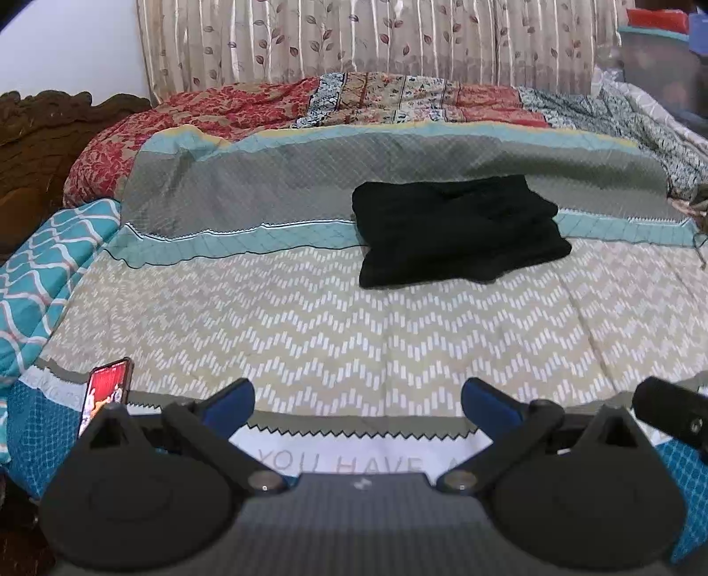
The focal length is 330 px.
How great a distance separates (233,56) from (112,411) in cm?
145.8

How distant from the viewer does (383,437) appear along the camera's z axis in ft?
0.810

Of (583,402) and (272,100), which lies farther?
(272,100)

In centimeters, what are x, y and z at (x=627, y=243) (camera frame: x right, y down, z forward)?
(42.6, -9.6, 39.4)

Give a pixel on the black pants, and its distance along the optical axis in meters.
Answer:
[456,231], 0.381 meters

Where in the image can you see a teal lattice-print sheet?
[40, 275]

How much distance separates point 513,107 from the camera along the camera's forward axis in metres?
0.826

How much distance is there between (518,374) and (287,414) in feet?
0.690

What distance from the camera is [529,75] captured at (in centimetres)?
99.3

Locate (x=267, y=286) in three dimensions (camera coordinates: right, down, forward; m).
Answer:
(-0.123, -0.022, 0.414)

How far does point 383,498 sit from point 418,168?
2.051ft

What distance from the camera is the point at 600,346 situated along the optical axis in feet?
0.880

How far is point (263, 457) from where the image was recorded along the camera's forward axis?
9.40 inches

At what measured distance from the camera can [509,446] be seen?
0.227 ft

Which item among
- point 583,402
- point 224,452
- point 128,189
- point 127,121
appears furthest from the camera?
point 127,121

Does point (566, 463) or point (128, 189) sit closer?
point (566, 463)

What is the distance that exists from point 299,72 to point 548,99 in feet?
3.065

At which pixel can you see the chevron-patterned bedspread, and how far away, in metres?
(310, 319), 0.364 metres

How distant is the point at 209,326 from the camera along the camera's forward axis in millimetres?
368

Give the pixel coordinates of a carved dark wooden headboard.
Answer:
(49, 133)

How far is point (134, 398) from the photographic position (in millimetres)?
290

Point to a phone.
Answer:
(104, 397)
